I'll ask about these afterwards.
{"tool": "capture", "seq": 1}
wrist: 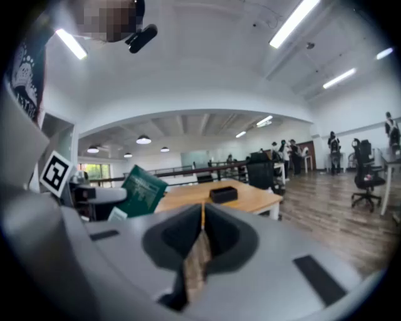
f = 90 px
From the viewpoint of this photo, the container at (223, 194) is 0.71 metres away.
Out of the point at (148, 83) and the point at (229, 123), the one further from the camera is the point at (229, 123).
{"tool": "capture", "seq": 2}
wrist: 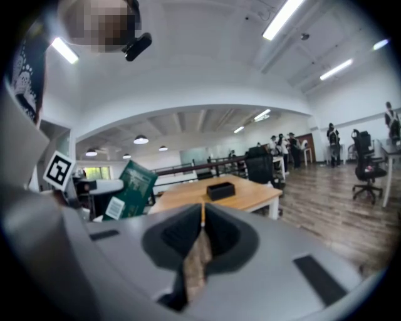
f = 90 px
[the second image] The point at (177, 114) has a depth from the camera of 4.70 metres.
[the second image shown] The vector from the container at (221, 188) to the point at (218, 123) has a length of 6.55 metres.
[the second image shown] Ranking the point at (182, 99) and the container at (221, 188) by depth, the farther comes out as the point at (182, 99).
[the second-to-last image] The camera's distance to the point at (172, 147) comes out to 7.18 metres.
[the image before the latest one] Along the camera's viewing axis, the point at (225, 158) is 7.52 metres out.
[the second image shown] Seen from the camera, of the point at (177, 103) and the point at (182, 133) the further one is the point at (182, 133).
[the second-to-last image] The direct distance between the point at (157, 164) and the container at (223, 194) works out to 7.25 metres.
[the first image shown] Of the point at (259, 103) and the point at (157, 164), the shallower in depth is the point at (259, 103).
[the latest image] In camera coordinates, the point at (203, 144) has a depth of 7.43 metres.
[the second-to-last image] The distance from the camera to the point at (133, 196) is 0.16 metres.
